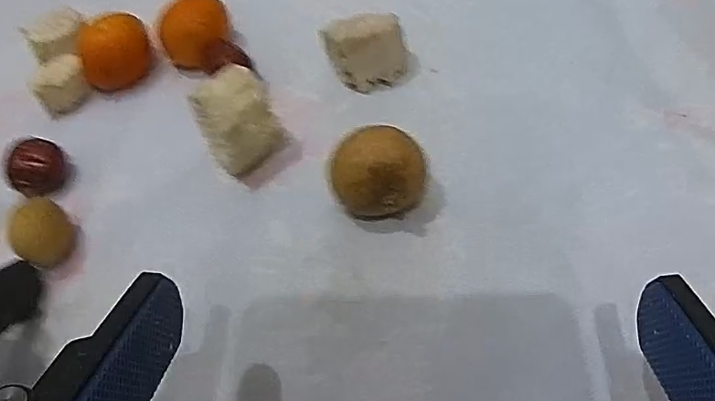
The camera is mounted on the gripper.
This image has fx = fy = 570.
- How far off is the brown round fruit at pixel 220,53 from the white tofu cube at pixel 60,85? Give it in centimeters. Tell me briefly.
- Looks like 7.5 cm.
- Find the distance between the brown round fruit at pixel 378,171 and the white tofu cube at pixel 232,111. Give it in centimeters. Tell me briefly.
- 5.1 cm
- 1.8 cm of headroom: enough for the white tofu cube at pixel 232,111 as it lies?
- Nope
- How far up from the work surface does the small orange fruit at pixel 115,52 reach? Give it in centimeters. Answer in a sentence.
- I'd say 2.7 cm.
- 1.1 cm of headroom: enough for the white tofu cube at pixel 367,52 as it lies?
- Nope
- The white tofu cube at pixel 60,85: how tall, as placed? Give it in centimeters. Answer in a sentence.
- Its top is 1.7 cm up.
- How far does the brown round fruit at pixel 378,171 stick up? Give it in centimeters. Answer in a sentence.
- It stands 2.4 cm high.
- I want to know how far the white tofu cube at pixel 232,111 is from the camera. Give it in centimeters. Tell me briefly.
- Approximately 16.9 cm.
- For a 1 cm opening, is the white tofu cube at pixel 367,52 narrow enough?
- Nope
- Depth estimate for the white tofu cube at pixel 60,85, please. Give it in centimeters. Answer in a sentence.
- The depth is 20.5 cm.
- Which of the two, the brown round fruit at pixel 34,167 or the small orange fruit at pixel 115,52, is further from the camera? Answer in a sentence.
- The small orange fruit is the farther one.
